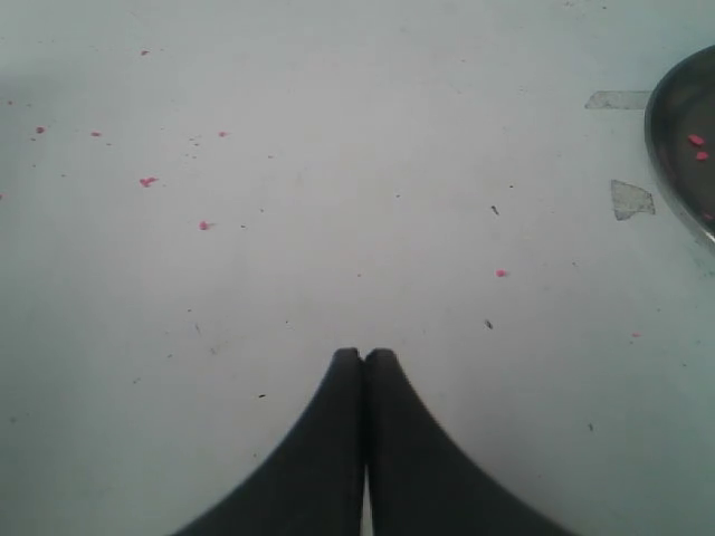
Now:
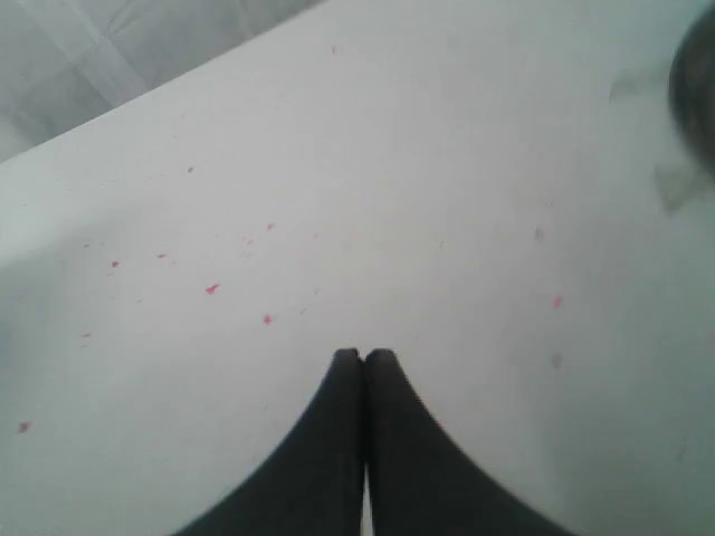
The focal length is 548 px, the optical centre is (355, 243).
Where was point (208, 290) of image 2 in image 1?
[142, 182]
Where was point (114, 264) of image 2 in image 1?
[39, 129]
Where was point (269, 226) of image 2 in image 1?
[224, 134]
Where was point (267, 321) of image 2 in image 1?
[203, 227]
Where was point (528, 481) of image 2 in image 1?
hidden
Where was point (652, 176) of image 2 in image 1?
[612, 186]
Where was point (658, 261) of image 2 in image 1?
[598, 265]
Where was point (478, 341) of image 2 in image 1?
[415, 299]
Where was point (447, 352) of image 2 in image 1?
[382, 303]
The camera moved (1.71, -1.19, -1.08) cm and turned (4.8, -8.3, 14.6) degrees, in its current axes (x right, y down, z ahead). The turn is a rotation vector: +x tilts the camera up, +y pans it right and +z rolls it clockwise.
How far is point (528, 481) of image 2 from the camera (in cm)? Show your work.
Same point in image 1: hidden, so can't triangulate
Depth by eye ≈ 23.5 cm
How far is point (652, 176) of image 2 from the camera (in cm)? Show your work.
Same point in image 1: (612, 186)
Lens distortion: small
With the camera's turn undone = (612, 186) rotated by (-4.8, 8.3, -14.6) degrees = (693, 151)
Parallax in x = 693 − 652 = 41 px
Pixels from centre = 693 − 355 = 338 px
Depth = (focal length × move right − pixels from centre × move ahead) ÷ parallax = (548 × 1.71 − 338 × (-1.08)) ÷ 41 = (937.08 − (-365.04)) ÷ 41 = 1302.12 ÷ 41 = 31.8 cm
